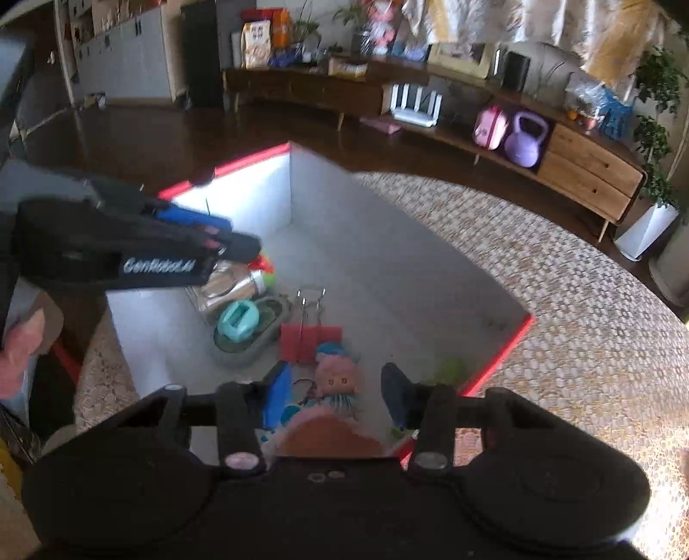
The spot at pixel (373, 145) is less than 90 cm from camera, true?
No
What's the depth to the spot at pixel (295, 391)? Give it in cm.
25.1 cm
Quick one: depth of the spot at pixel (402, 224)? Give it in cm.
24.5 cm
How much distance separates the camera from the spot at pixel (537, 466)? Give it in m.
0.048 m
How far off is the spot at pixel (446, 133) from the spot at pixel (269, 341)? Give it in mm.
1583 mm
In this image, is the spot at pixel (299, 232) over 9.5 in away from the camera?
Yes
